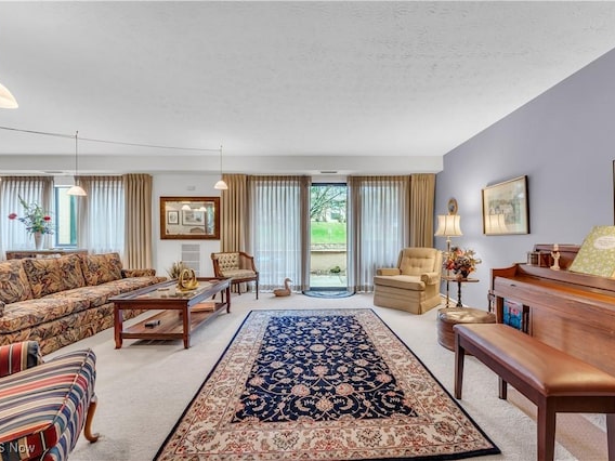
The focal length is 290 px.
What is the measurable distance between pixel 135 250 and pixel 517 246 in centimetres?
647

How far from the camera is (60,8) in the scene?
190 centimetres

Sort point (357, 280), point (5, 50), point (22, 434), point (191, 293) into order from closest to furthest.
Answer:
1. point (22, 434)
2. point (5, 50)
3. point (191, 293)
4. point (357, 280)

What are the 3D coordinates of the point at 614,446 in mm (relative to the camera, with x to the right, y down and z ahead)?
(1463, 1028, 1282)

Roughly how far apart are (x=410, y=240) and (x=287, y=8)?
4.73 metres

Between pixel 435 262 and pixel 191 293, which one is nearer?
pixel 191 293

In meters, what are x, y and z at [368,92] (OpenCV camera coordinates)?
(0.64, -1.43, 2.92)

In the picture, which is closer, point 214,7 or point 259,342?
point 214,7

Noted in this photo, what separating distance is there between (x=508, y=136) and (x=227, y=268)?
4.88 m

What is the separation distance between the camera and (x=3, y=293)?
326 cm

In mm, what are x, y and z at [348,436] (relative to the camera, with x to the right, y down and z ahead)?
(248, 1239, 1701)

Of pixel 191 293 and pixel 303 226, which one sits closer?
pixel 191 293

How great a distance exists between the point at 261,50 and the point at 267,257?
416 centimetres

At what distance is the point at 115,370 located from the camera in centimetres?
261

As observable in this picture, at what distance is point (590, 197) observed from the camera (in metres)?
2.32

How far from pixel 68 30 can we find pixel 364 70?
2241 millimetres

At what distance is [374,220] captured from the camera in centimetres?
579

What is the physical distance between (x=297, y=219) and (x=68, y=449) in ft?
15.8

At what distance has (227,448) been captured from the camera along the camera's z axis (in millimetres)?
1641

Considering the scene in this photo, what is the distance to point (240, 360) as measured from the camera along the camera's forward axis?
2725 mm

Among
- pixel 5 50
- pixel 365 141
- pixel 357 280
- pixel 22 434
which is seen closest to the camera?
pixel 22 434

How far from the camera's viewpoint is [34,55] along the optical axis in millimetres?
2441

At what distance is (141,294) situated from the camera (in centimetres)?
341
